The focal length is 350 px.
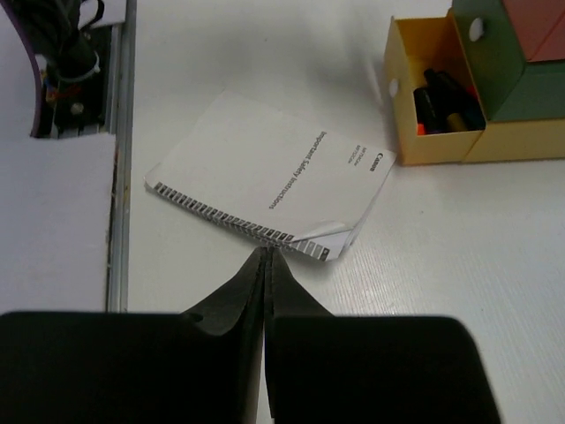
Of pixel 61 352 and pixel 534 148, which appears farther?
pixel 534 148

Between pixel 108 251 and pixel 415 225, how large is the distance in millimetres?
354

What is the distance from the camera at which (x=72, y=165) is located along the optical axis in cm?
45.8

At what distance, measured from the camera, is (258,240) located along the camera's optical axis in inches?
15.53

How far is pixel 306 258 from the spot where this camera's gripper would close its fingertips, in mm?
236

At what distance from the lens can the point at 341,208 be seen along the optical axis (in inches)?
15.19

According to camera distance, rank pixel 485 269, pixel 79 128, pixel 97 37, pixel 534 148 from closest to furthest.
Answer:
pixel 485 269 → pixel 534 148 → pixel 79 128 → pixel 97 37

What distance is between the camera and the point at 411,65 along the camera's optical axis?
48.1 centimetres

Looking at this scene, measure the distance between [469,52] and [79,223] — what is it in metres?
0.494

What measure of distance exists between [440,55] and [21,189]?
0.593 meters

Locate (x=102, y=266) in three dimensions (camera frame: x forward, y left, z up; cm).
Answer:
(39.3, 20.6, -5.6)

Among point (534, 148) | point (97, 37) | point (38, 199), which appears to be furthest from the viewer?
point (97, 37)

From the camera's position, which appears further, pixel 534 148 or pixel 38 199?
pixel 38 199

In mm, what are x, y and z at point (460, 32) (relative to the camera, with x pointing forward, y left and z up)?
(395, -205, 213)

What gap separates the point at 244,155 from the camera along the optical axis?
0.439 meters

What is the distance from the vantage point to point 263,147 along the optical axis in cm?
44.2

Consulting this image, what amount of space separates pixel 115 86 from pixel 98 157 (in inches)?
5.12

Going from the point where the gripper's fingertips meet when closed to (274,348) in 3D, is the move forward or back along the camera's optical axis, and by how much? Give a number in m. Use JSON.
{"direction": "back", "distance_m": 0.117}

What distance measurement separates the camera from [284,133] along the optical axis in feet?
1.478

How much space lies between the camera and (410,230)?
386 millimetres

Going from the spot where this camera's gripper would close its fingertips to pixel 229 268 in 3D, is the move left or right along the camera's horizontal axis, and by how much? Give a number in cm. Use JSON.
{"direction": "left", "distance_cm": 5.3}

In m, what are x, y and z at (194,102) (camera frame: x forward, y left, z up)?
(0.490, 0.125, 0.164)

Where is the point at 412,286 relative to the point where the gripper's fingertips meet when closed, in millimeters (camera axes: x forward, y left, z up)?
(211, -142, -56)

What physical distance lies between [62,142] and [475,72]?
0.527 metres

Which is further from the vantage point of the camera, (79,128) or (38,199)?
(79,128)

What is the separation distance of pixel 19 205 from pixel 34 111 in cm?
15.5

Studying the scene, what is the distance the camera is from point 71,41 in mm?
459
